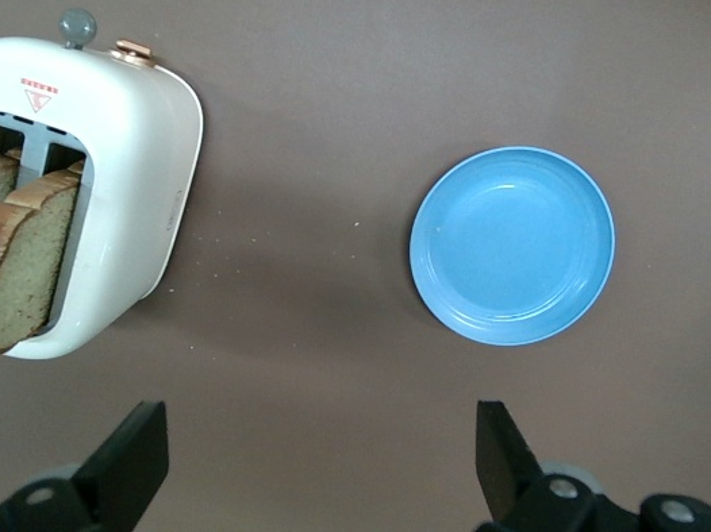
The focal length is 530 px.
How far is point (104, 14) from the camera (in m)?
0.48
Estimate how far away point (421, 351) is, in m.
0.55
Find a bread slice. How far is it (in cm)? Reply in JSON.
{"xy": [6, 285], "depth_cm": 30.2}
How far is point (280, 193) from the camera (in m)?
0.52
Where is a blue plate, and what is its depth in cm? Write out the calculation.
Position in the image: (512, 231)
Opposite edges: (411, 246), (614, 246)
Apparent span = 614 - 411 = 203 px
Real span ≈ 19.9 cm
Distance from the camera = focal length * real span / apparent span = 530 * 19.9 / 203 = 52.0 cm
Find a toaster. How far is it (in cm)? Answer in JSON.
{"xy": [69, 103], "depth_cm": 33.8}
